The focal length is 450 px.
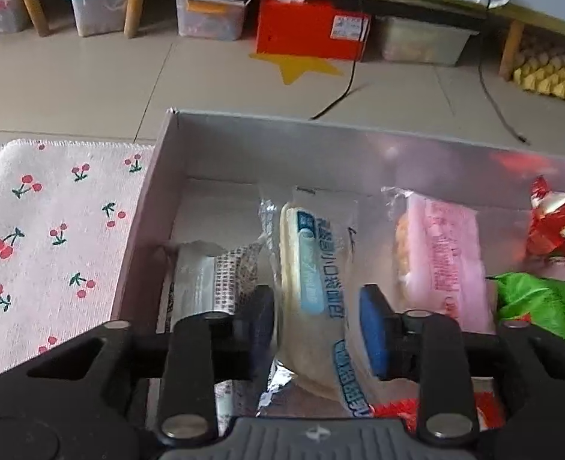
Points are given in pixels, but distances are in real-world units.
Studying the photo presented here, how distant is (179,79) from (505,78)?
754 mm

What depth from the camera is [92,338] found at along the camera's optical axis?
8.8 centimetres

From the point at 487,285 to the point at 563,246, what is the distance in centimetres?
5.1

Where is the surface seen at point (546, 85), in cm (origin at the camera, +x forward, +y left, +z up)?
(93.2, -65.7, 35.2)

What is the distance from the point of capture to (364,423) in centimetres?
6.3

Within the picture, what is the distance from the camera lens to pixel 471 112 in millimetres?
851

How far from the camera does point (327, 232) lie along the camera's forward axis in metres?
0.193

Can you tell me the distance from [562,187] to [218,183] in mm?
202

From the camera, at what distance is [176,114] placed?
0.639ft

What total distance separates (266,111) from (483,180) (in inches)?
23.62

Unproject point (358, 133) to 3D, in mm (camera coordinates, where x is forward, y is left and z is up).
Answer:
(206, -36, 45)

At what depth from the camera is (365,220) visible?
0.224 metres

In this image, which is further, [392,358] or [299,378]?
[299,378]

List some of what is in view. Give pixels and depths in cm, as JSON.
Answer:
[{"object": "box", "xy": [152, 203], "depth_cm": 17.2}, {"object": "white-and-blue snack pack", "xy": [313, 263], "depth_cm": 17.9}]

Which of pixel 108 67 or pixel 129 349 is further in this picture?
pixel 108 67

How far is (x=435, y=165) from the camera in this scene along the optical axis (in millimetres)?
220

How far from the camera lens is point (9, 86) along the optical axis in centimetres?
75.6

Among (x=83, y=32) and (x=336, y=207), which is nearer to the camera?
(x=336, y=207)
